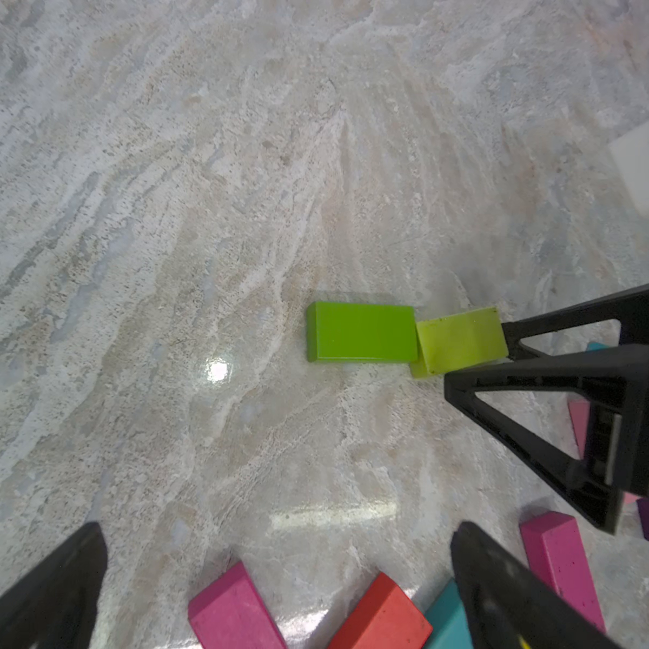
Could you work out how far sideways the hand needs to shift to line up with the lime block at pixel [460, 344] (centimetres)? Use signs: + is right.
+10.4

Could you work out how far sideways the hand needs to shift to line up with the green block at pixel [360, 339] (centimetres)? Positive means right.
+4.2

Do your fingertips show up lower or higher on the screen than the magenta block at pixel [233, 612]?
Higher

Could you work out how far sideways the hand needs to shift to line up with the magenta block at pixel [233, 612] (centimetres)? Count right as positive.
-2.1

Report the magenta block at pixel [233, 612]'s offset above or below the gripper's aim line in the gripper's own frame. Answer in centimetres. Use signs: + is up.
-8.6

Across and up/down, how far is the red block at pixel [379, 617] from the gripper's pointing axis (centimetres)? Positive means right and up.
[+4.7, -10.6]

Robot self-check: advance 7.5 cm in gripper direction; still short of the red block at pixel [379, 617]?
No

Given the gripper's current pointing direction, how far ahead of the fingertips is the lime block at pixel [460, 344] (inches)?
4.8

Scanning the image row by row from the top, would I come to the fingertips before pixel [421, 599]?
Yes

